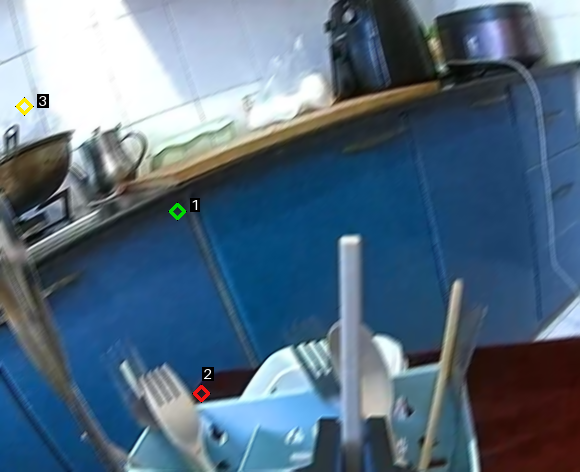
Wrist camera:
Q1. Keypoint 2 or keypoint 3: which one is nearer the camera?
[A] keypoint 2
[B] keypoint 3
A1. A

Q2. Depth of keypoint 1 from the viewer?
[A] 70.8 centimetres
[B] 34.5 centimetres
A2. A

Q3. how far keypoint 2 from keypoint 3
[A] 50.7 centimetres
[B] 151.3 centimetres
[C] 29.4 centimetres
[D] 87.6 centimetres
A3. D

